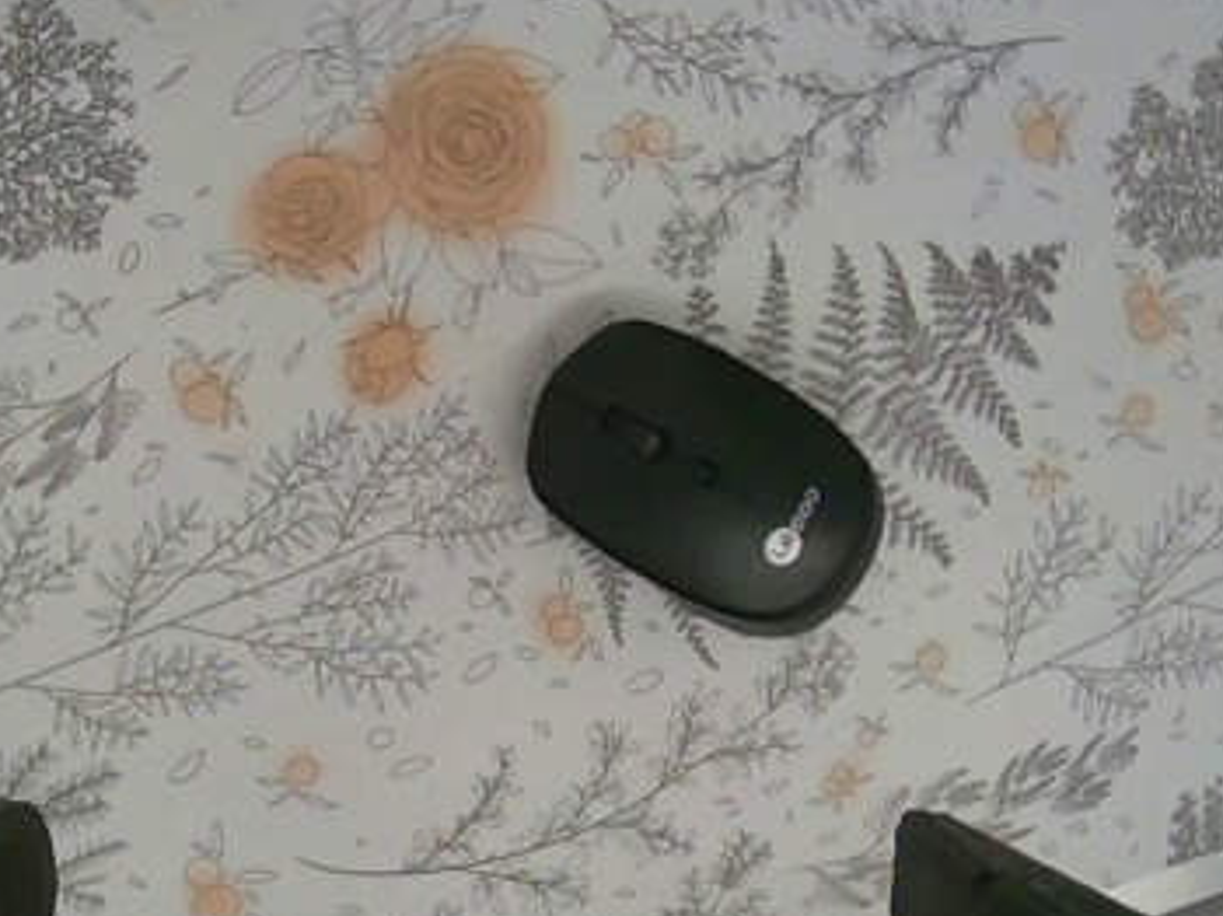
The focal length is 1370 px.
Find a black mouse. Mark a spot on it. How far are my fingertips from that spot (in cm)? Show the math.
Where the fingertips would meet: at (465, 836), depth: about 14.9 cm
Black mouse: at (672, 452), depth: about 33.1 cm
Forward = object depth - fingertip depth = 33.1 - 14.9 = 18.2 cm
Right of the fingertips: about 5.2 cm
Down from the fingertips: about -7.0 cm
Distance = sqrt(forward^2 + right^2 + down^2) = sqrt(18.2^2 + 5.2^2 + (-7.0)^2) = 20.2 cm
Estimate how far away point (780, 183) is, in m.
0.350
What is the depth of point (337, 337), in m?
0.339
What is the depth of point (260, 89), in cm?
32.4
